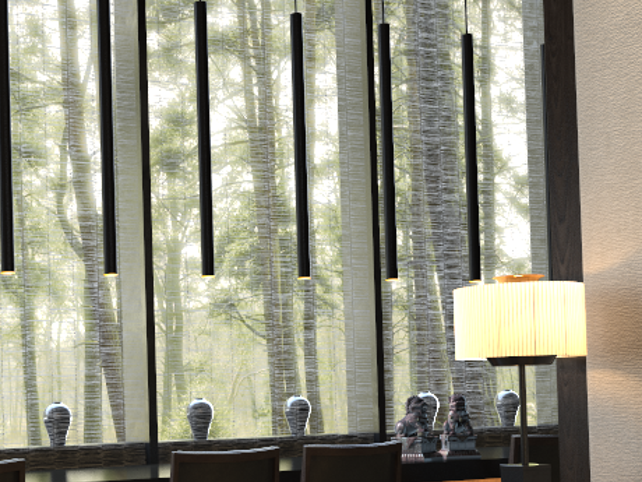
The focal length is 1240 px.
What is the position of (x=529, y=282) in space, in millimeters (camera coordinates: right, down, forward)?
(581, 122, 3570)

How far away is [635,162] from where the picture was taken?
3.76 meters

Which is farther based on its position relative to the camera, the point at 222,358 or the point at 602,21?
the point at 222,358

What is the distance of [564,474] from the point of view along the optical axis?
3901 mm

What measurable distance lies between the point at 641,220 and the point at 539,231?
4.61m

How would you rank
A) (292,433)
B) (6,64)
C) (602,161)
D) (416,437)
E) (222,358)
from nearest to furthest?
(602,161) < (6,64) < (416,437) < (292,433) < (222,358)

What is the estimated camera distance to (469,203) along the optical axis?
21.2 ft

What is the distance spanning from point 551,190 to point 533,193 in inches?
183

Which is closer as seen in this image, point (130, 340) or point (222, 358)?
point (130, 340)

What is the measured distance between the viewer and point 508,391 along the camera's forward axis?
8.11 meters

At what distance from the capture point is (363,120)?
303 inches

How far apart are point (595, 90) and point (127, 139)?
363 cm

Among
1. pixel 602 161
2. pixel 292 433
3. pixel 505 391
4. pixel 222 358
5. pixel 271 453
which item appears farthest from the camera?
pixel 222 358

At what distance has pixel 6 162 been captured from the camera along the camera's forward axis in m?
5.18

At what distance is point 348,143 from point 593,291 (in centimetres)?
387

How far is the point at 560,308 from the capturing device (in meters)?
3.58

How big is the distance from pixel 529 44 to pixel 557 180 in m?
4.90

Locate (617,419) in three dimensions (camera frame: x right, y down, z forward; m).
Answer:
(0.88, 0.53, 3.76)

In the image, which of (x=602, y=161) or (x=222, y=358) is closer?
(x=602, y=161)

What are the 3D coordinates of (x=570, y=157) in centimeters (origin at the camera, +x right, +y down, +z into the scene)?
(76, -25, 399)

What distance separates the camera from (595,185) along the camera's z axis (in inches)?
153

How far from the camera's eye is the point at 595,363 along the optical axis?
385cm

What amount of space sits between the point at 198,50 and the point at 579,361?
2.60m
